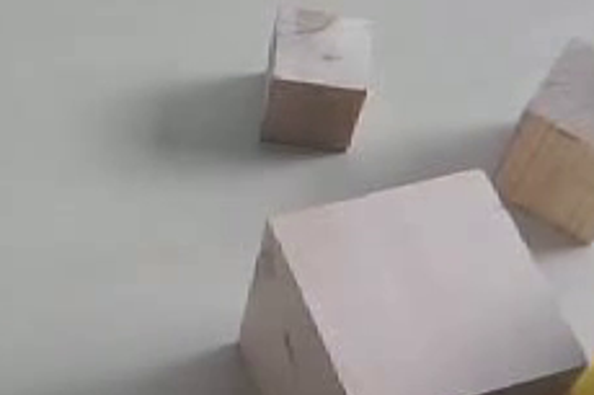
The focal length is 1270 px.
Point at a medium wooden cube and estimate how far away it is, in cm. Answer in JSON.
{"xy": [411, 349], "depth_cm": 39.0}
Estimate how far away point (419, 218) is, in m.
0.42
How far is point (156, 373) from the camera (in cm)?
47.0
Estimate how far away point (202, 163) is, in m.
0.52
